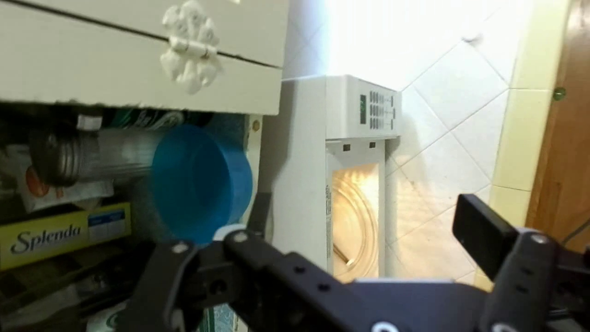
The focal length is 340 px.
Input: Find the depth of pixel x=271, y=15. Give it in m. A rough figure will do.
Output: 0.32 metres.
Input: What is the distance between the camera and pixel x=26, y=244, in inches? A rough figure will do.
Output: Somewhere near 15 inches.
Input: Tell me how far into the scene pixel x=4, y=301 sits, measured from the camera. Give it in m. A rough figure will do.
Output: Looks like 0.34 metres.
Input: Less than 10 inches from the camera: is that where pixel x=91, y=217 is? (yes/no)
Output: No.
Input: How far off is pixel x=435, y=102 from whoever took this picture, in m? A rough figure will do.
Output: Depth: 0.59 metres.
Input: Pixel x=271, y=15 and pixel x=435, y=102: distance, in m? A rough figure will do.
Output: The distance is about 0.38 metres.
